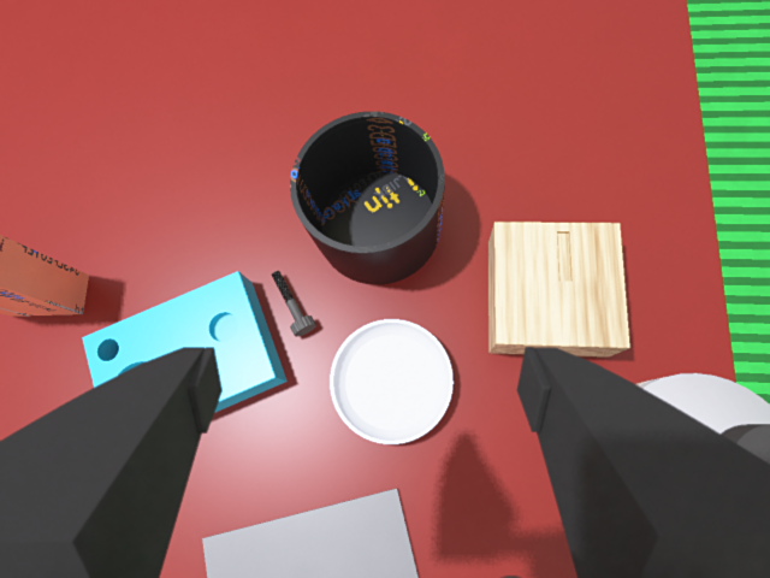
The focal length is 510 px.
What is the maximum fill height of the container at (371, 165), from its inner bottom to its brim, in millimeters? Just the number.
59
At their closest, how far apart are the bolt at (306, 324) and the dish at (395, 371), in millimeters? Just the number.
22
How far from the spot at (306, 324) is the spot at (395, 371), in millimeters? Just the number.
58
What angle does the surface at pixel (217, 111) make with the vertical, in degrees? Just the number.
90
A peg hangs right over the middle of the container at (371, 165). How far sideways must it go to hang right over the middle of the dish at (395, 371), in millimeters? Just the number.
97
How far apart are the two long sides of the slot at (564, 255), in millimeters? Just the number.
7
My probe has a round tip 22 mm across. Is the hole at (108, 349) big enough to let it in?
No
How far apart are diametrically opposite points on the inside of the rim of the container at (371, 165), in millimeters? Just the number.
73
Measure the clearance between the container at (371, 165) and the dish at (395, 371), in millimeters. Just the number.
24
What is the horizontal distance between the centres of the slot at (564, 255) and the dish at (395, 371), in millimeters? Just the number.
113
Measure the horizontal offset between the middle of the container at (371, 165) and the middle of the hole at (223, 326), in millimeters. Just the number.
109
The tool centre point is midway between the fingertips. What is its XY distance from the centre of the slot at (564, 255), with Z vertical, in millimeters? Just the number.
114
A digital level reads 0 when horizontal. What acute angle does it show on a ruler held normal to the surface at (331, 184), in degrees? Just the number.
2
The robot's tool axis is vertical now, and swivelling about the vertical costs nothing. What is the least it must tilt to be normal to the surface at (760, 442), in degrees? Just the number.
0
